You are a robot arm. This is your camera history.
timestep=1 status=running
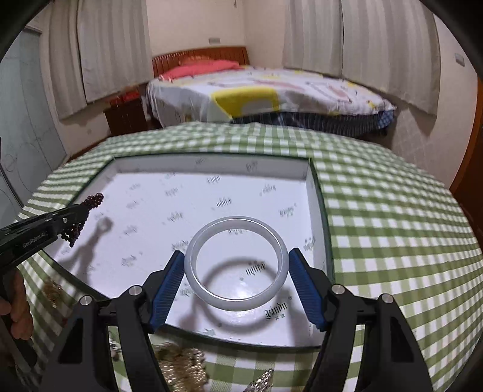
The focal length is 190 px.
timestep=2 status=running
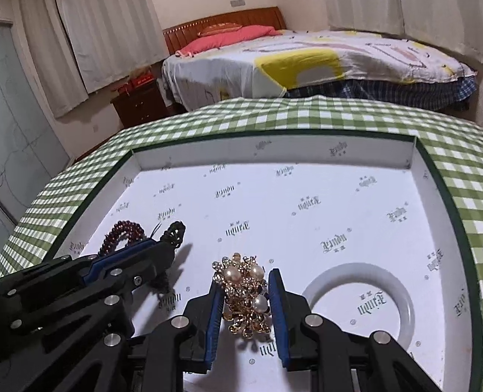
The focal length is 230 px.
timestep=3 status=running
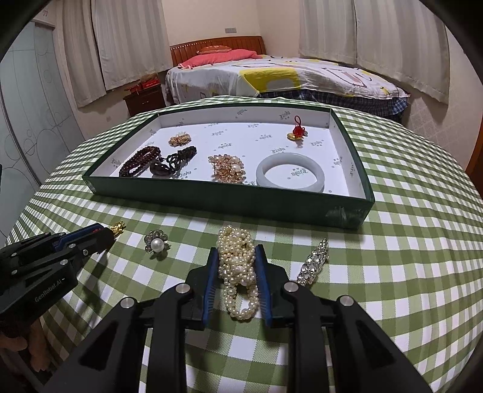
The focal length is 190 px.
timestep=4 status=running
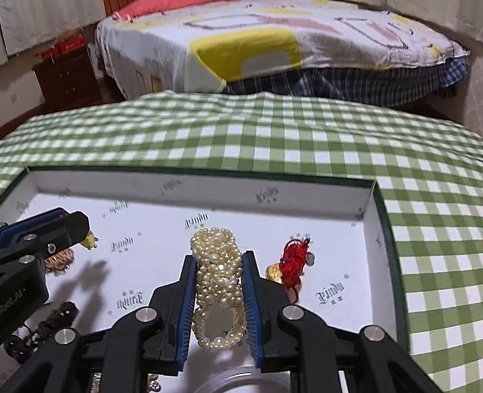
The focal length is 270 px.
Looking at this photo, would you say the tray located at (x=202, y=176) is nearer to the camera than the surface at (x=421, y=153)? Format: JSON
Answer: {"estimate": true}
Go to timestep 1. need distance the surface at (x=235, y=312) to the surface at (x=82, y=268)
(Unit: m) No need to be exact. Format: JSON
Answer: {"estimate_m": 0.18}
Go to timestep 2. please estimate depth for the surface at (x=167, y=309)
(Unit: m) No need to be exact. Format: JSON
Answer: {"estimate_m": 0.13}
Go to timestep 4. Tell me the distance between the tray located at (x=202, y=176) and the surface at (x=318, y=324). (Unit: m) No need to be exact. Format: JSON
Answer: {"estimate_m": 0.14}
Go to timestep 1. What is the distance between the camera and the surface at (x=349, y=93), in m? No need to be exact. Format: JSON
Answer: {"estimate_m": 0.76}
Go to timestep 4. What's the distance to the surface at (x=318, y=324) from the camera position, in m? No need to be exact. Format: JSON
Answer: {"estimate_m": 0.07}
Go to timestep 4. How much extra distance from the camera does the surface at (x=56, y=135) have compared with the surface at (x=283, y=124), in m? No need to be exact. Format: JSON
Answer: {"estimate_m": 0.05}
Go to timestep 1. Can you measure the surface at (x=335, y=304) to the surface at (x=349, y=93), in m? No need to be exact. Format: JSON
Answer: {"estimate_m": 1.16}
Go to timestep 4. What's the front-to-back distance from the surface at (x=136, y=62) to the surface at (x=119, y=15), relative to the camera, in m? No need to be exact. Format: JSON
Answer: {"estimate_m": 0.84}
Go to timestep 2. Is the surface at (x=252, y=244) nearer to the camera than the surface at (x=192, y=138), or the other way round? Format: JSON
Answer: {"estimate": "surface at (x=252, y=244)"}
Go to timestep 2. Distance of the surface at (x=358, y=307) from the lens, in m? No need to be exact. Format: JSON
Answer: {"estimate_m": 0.10}
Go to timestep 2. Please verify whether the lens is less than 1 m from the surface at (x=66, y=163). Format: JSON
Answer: {"estimate": false}
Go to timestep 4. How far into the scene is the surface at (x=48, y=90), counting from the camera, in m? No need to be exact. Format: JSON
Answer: {"estimate_m": 1.49}
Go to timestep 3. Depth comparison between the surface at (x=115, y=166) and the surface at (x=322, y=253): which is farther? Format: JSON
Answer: {"estimate": "surface at (x=115, y=166)"}
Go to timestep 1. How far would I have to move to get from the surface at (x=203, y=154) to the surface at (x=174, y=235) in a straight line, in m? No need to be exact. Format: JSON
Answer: {"estimate_m": 0.12}
